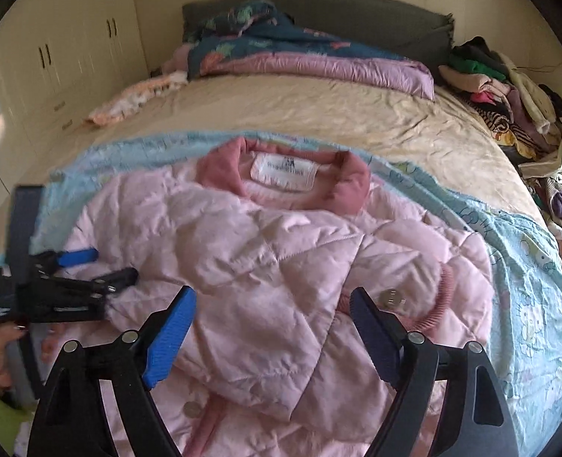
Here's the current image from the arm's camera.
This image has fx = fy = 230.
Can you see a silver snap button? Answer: Yes.
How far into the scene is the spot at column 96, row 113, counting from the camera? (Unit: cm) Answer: 70.3
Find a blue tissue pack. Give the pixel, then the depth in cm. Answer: No blue tissue pack in this image.
